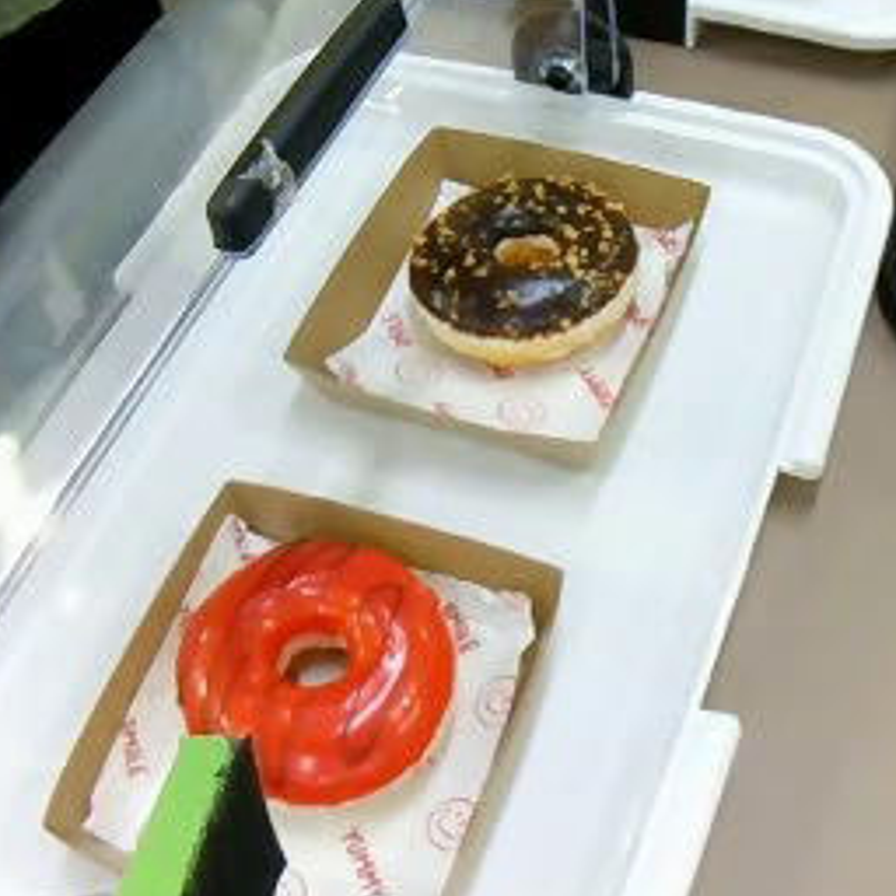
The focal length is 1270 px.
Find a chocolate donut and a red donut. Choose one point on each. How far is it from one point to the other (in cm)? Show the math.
Chocolate donut: at (526, 267), depth ≈ 51.3 cm
Red donut: at (341, 740), depth ≈ 37.9 cm
Gap in the image plane ≈ 16.6 cm
Depth gap = 51.3 − 37.9 = 13.4 cm
Total distance = √(gap in the image plane² + depth gap²) = √(16.6² + 13.4²) = 21.3 cm
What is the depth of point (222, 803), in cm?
12.2
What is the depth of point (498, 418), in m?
0.487
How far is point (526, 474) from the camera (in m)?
0.475
